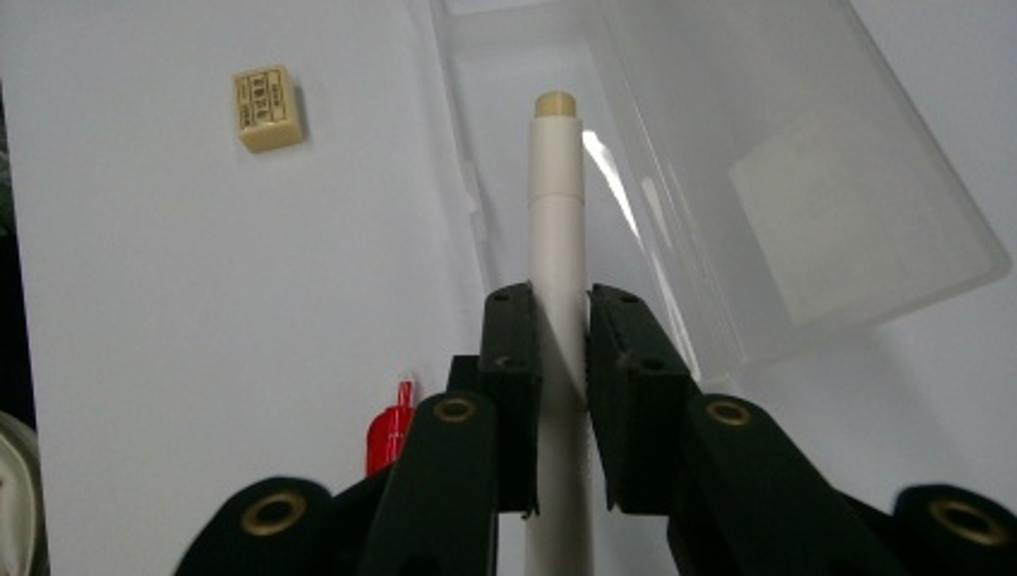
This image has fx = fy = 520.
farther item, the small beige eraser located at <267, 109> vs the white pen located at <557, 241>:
the small beige eraser
